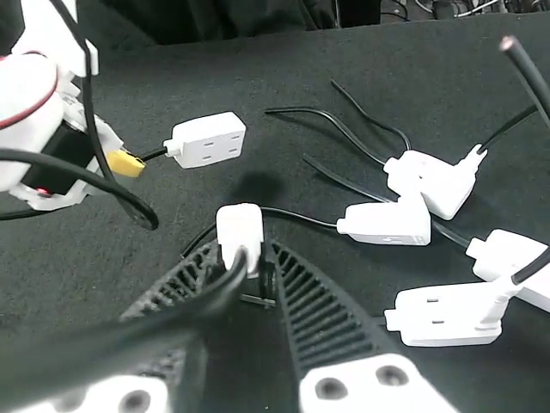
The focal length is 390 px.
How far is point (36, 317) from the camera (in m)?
0.30
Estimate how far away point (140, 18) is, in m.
0.42
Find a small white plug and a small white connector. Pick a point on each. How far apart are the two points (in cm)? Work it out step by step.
Small white plug: at (401, 223), depth ≈ 24.4 cm
Small white connector: at (204, 141), depth ≈ 27.6 cm
Difference across the image ≈ 14.0 cm
Depth difference = 27.6 - 24.4 = 3.2 cm
Straight-line distance = √(difference across the image² + depth difference²) = √(14.0² + 3.2²) = 14.4 cm
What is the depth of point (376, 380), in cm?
7.8
